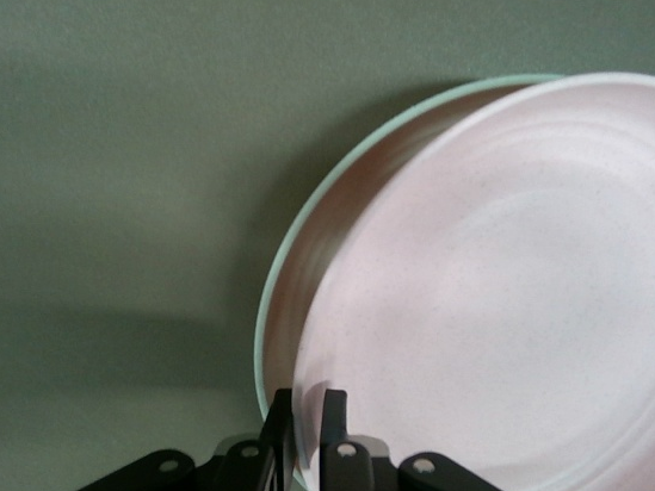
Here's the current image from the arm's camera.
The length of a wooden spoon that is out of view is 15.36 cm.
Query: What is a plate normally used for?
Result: A plate is normally used for holding and serving food.
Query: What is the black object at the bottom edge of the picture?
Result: It is a black gripper with two jaws.
Query: What depth would a depth sensor at the camera report for the surface at x=28, y=35, in inches?
Result: 5.5 inches
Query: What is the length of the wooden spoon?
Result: 15.36 cm
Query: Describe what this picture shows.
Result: A black gripper has its jaws on either side of the rim of a pale pink plate, which overlaps another dish with a light green rim on a grey-green surface.
